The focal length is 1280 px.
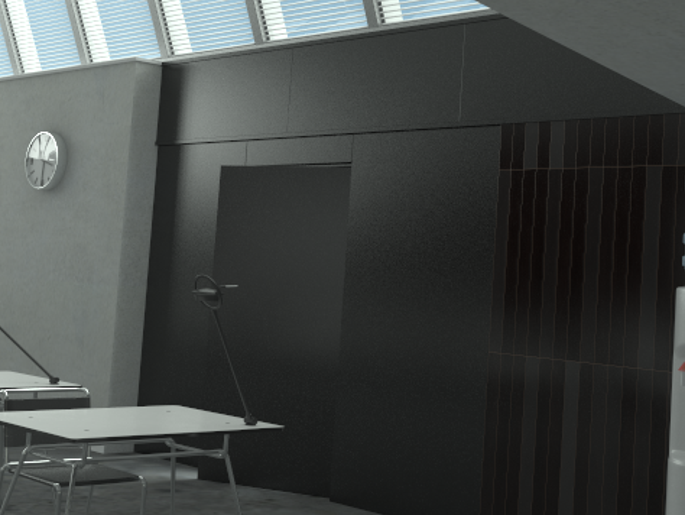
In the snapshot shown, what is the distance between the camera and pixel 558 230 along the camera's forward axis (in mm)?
5892

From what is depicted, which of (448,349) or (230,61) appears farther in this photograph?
(230,61)

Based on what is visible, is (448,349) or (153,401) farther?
(153,401)

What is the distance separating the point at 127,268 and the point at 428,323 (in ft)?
8.35

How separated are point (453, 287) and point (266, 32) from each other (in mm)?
2183

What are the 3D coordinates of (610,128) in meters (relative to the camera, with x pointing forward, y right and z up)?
(5.71, 1.20, 0.58)

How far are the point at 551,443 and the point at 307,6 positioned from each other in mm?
2911

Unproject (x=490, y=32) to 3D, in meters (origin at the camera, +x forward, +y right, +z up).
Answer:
(6.28, 0.73, 1.11)

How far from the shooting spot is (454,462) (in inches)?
249

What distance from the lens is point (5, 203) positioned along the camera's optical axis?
9.40m

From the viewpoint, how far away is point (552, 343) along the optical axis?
589 cm

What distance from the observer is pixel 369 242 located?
6.84 m

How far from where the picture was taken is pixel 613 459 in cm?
563

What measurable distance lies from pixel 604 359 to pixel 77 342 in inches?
160

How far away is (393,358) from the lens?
667 cm

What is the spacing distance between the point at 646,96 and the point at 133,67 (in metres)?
3.85

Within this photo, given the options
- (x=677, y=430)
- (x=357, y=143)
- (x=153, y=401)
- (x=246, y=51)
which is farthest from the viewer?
(x=153, y=401)

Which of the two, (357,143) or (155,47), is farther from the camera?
(155,47)

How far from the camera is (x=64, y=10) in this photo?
9148mm

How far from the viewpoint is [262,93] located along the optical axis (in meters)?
7.58

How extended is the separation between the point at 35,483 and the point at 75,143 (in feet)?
8.57

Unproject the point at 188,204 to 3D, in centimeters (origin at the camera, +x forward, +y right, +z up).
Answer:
(808, -97, 33)

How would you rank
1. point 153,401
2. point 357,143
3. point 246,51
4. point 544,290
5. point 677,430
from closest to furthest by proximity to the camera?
point 677,430 < point 544,290 < point 357,143 < point 246,51 < point 153,401
